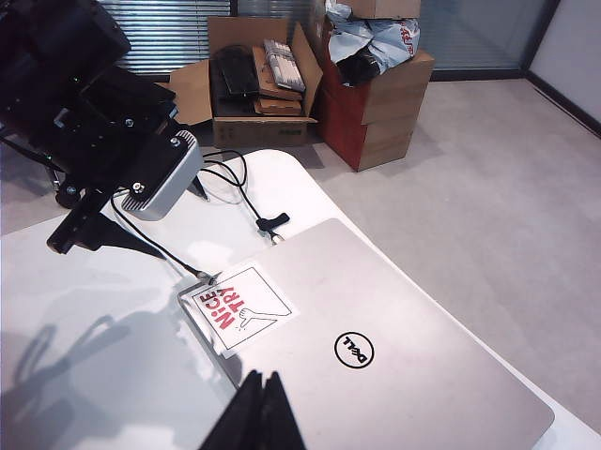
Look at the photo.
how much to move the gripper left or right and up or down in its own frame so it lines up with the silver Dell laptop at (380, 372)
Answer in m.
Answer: 0.077 metres right, 0.259 metres down.
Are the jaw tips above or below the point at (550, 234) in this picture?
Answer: Below.
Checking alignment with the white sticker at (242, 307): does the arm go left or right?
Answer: Left.
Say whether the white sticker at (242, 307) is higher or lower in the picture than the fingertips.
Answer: Higher.
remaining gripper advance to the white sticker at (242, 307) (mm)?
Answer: ~278 millimetres.
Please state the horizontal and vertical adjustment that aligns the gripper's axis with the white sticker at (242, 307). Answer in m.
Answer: 0.064 metres left, 0.232 metres down.
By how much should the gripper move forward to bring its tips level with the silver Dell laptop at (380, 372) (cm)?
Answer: ~21.8 centimetres.
